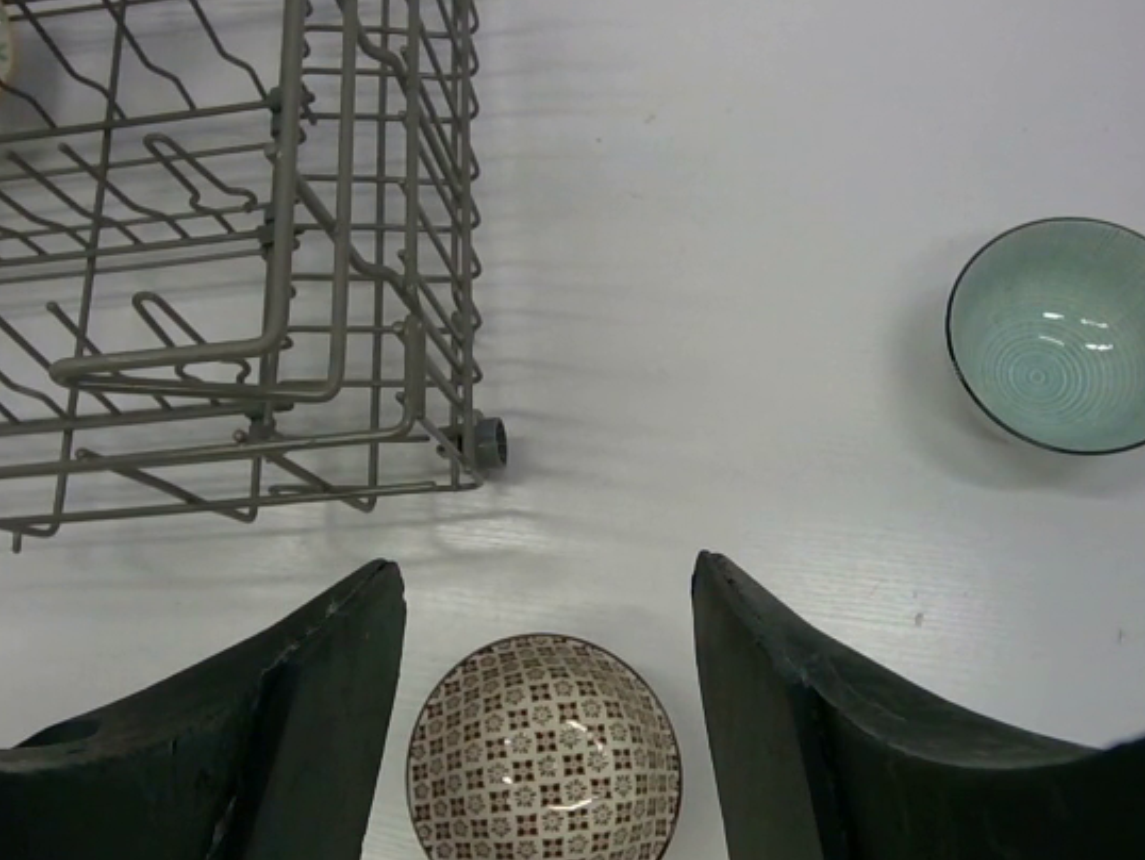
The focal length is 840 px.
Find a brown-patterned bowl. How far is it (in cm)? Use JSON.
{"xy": [543, 775], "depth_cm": 39.7}
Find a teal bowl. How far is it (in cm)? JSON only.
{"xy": [1080, 335], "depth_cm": 40.3}
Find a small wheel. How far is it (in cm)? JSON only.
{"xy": [490, 445], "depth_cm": 41.3}
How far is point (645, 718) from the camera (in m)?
0.367
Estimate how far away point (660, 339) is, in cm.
45.4
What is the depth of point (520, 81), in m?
0.503
